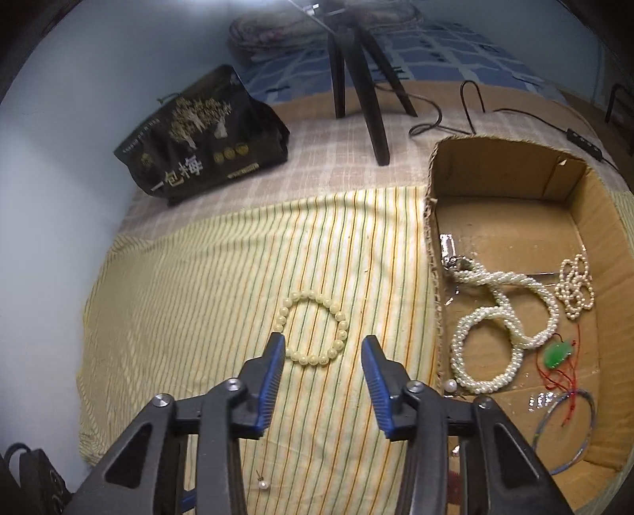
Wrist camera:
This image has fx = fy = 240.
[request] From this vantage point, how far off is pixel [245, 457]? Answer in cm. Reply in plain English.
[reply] The depth is 15.7 cm.
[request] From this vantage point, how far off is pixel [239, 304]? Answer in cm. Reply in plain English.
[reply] The depth is 21.8 cm.
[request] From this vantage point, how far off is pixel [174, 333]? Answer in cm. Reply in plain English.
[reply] The depth is 23.3 cm.
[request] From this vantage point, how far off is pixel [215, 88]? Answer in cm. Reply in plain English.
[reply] The depth is 18.9 cm.
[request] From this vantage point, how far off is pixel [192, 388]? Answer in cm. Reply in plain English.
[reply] The depth is 19.9 cm.
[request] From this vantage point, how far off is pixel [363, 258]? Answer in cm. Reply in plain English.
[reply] The depth is 19.5 cm.
